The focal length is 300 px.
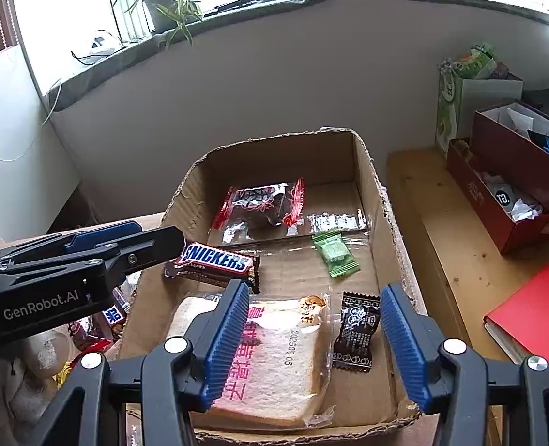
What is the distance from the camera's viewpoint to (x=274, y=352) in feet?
0.51

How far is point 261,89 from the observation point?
0.66 m

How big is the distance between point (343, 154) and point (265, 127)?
0.47 m

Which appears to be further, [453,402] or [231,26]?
[231,26]

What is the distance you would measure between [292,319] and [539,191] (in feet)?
1.82

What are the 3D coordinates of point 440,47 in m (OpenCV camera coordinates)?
(0.387, -0.426, 0.545)

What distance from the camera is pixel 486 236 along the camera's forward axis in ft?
1.62

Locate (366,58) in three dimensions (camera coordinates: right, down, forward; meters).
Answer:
(0.204, -0.380, 0.592)

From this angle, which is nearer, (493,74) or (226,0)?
(493,74)

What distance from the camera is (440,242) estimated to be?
0.52 meters

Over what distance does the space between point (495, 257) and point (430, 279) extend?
144 millimetres

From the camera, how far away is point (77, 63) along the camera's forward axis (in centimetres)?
74.5

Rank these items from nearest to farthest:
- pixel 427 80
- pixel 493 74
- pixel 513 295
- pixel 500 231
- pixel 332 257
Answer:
pixel 332 257, pixel 513 295, pixel 500 231, pixel 493 74, pixel 427 80

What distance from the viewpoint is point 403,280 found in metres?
0.15

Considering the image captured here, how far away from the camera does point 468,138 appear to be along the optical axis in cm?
58.9

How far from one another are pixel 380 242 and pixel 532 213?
436 mm

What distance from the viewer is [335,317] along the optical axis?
0.21 metres
